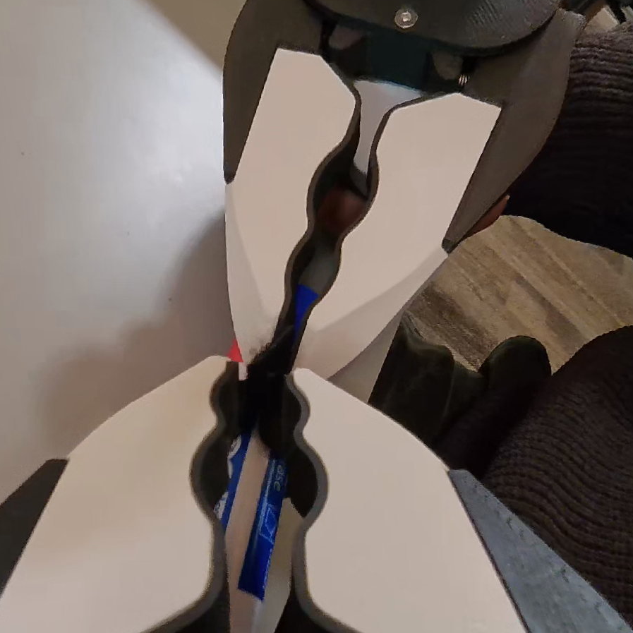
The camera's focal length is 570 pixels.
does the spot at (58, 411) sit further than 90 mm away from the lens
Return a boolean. True
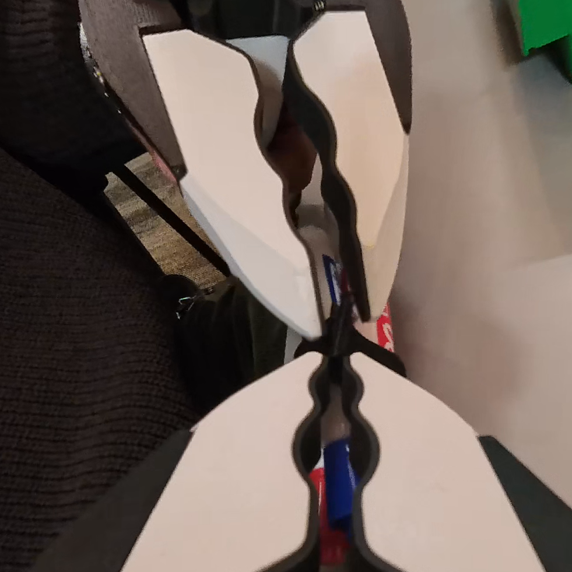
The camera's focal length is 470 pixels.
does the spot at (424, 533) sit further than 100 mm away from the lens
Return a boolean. False
